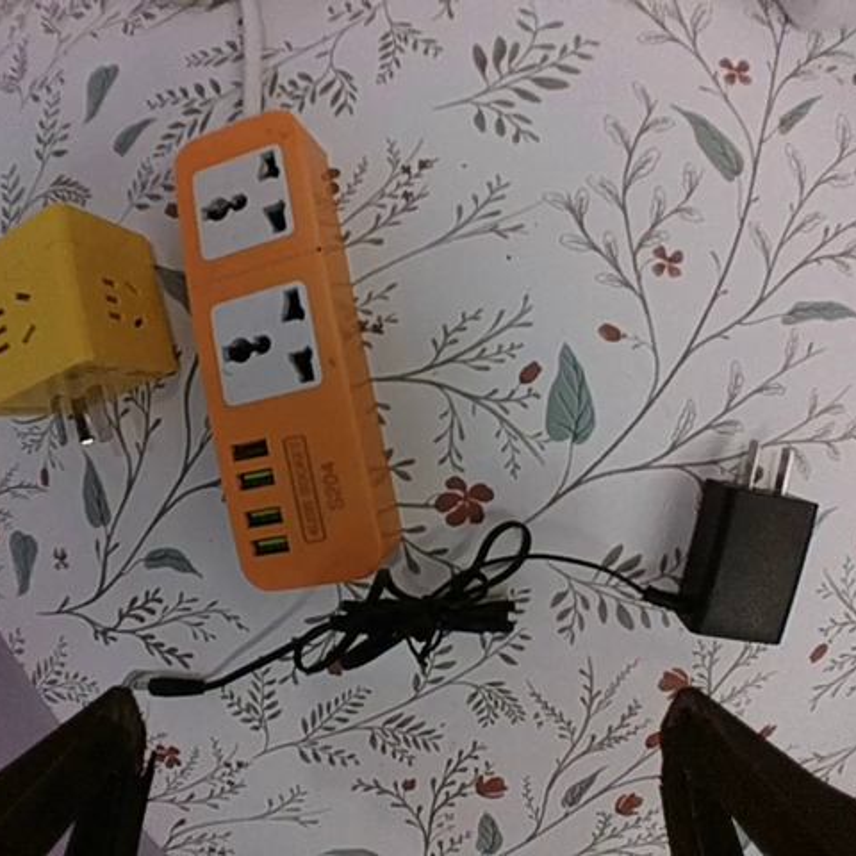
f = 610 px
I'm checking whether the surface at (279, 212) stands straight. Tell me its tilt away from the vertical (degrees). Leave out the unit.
90

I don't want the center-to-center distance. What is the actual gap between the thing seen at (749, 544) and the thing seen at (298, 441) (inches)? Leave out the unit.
3.7

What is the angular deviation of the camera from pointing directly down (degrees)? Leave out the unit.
9

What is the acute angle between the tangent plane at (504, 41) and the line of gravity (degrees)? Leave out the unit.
90

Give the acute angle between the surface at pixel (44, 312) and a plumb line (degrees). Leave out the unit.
89

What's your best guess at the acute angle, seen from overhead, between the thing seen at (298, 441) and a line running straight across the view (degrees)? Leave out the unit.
78

